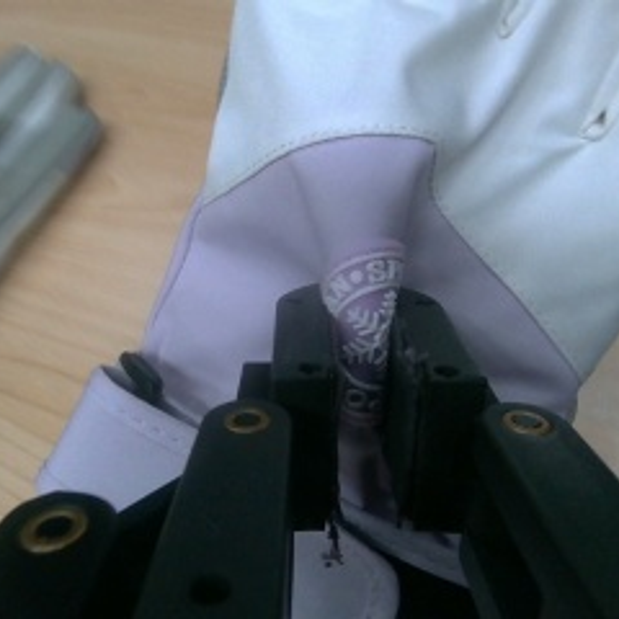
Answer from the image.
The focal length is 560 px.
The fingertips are 99 millimetres off the table.
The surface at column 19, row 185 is 20 millimetres above the table.
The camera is 201 millimetres above the table.
